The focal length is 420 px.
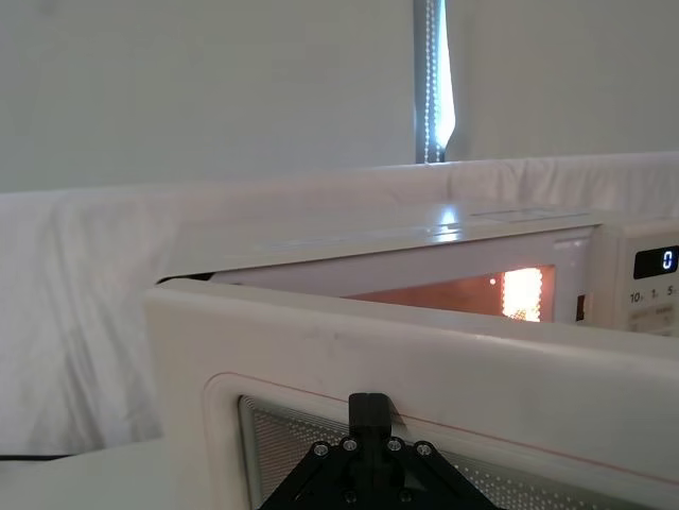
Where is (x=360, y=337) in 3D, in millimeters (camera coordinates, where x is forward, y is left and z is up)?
(171, -7, -33)

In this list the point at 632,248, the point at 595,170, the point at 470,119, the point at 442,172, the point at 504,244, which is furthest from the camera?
the point at 470,119

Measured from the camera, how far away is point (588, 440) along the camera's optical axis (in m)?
0.147

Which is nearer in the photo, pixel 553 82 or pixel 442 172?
pixel 442 172

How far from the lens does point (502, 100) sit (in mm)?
894

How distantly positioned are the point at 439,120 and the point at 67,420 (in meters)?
0.811

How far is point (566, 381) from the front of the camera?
5.83 inches

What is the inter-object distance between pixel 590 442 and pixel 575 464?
1.0 cm

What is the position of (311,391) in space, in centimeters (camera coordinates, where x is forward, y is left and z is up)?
(18.1, 1.4, -5.9)

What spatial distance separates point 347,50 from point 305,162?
0.226 m

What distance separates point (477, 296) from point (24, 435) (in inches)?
22.63

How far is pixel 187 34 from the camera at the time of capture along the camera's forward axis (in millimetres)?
718

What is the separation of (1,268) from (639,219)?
0.666m

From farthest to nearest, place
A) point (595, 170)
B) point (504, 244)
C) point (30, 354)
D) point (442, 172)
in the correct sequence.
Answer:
point (595, 170) → point (442, 172) → point (30, 354) → point (504, 244)

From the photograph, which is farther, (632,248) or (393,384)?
(632,248)

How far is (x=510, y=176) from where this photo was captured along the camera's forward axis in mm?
680

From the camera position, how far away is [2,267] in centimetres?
48.7

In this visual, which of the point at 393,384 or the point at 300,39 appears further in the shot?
the point at 300,39

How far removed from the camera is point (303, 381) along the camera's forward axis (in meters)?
0.182

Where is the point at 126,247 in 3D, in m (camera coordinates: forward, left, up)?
(0.524, 0.271, 0.010)

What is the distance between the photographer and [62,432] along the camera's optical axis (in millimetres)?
535

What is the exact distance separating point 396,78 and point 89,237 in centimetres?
62.6

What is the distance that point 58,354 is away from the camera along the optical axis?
51.8cm
